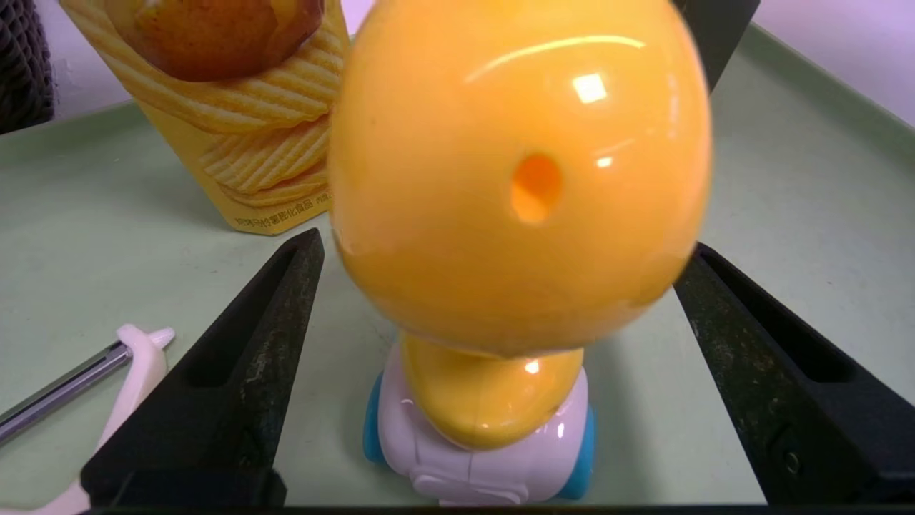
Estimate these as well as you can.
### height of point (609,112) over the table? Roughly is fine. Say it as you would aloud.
one hundred ten millimetres

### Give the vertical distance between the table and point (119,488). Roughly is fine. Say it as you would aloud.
seventy-four millimetres

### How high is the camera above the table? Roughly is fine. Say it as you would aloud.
one hundred thirty-nine millimetres

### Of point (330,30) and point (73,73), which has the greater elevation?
point (330,30)

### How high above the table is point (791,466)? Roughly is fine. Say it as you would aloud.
fifty-six millimetres

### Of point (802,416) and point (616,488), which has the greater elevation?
point (802,416)

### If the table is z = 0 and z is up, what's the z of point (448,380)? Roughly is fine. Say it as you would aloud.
fifty-one millimetres

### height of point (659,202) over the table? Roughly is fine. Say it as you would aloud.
one hundred three millimetres

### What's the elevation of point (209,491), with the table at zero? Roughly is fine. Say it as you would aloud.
seventy-five millimetres

